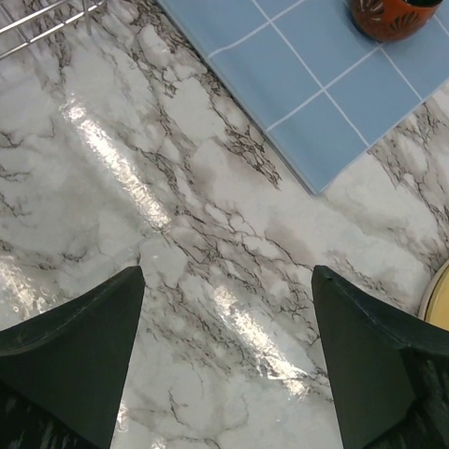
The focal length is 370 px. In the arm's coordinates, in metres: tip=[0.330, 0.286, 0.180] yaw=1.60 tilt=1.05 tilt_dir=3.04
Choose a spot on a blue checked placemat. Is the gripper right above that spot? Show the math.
Blue checked placemat: at (325, 89)
Going straight down, the gripper lands at: (192, 281)
Offset right in the image ~ 0.125 m
Offset up in the image ~ 0.181 m
Image right, in the arm's axes = (cos(yaw), sin(yaw)) = (cos(1.60), sin(1.60)) = (-0.029, 1.000)
Image up, in the arm's axes = (-sin(yaw), cos(yaw)) = (-1.000, -0.029)
Move = offset right * image right + offset up * image up = 0.125 * (-0.029, 1.000) + 0.181 * (-1.000, -0.029) = (-0.185, 0.120) m
Target = tip + move = (0.330, 0.286) + (-0.185, 0.120) = (0.145, 0.406) m
Distance to move = sqrt((-0.185)**2 + 0.120**2) = 0.221 m
Lined up (within 0.02 m)? 0.221 >= 0.02, so no
